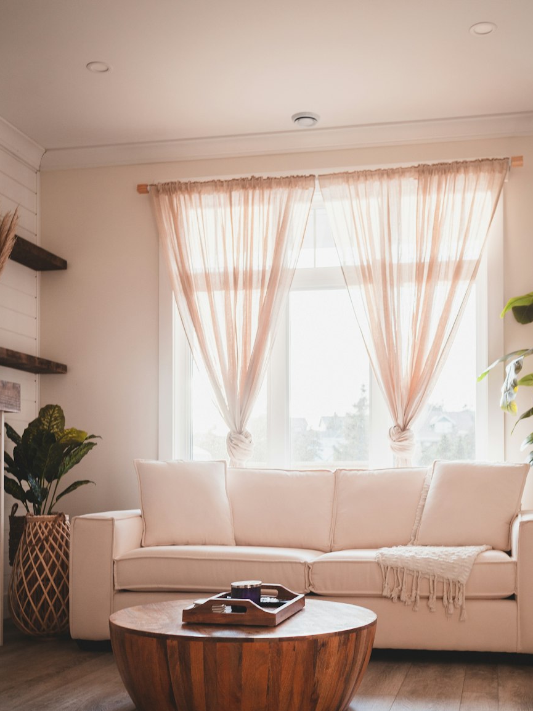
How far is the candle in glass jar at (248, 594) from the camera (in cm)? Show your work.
Edge pixels: (244, 581), (244, 612)
Real size ≈ 10.5 cm
Apparent size = 612 − 581 = 31 px
Focal length ≈ 790 px
Distance = focal length × real size / apparent size = 790 × 10.5 / 31 = 267.6 cm
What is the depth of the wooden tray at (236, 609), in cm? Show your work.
Edge pixels: (186, 607), (301, 610)
Real size ≈ 36.8 cm
Apparent size = √((301 − 186)² + (610 − 607)²) = 115 px
Distance = focal length × real size / apparent size = 790 × 36.8 / 115 = 252.8 cm
